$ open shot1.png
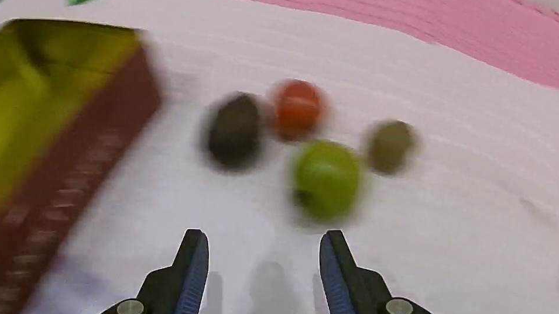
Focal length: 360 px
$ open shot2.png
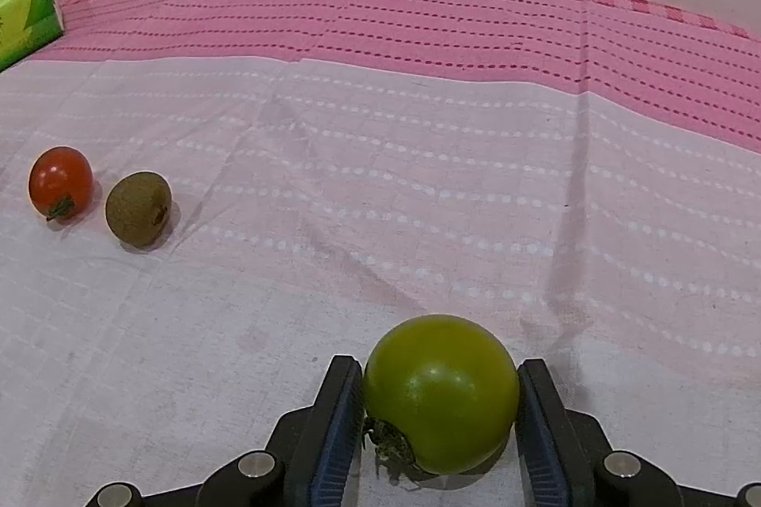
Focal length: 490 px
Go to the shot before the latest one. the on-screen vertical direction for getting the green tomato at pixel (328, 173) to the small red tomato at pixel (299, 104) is up
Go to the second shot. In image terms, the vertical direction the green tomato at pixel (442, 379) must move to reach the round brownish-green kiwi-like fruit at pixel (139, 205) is up.
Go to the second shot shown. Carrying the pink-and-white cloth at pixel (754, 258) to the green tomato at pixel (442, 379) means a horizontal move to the left in the frame.
